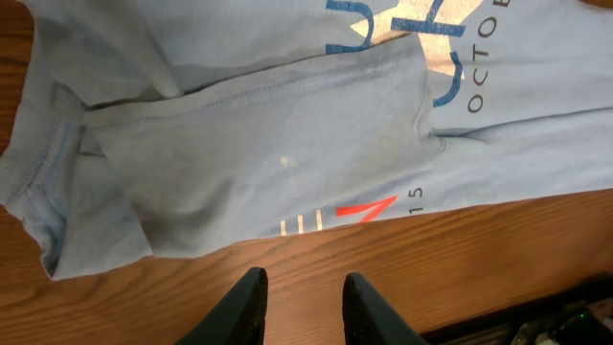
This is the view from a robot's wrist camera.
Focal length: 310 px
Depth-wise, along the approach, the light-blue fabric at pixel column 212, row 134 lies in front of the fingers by 120 mm.
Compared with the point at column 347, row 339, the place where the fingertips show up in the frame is higher.
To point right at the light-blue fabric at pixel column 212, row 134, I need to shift 61 mm to the left and 6 mm up.
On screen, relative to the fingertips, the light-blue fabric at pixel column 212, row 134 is higher.
